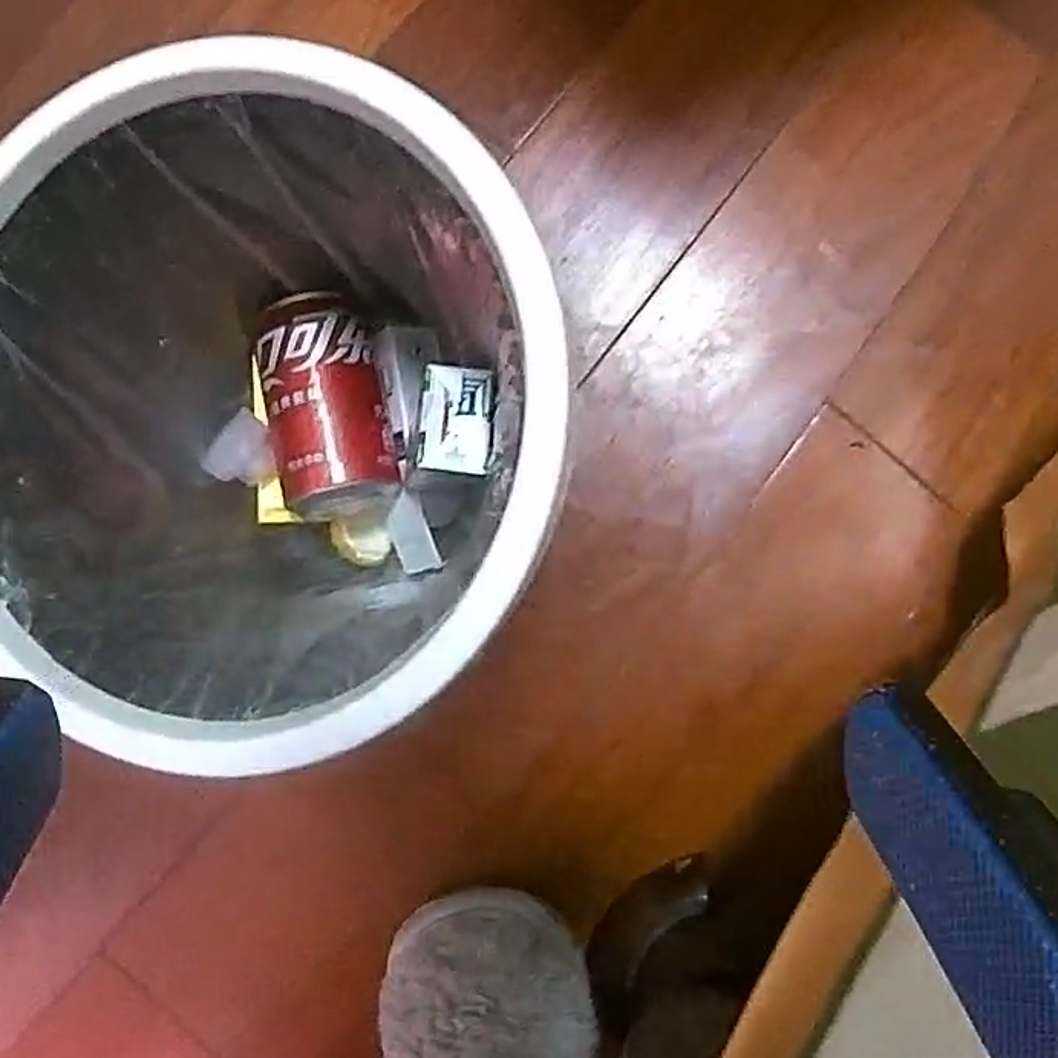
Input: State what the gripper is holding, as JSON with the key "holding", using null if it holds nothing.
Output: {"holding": null}
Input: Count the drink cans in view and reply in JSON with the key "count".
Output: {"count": 1}
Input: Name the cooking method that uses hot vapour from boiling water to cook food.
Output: Steaming
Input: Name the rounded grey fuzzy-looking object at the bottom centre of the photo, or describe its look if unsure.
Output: Toe of a grey slipper or shoe
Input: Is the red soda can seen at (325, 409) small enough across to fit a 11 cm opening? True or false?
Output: true
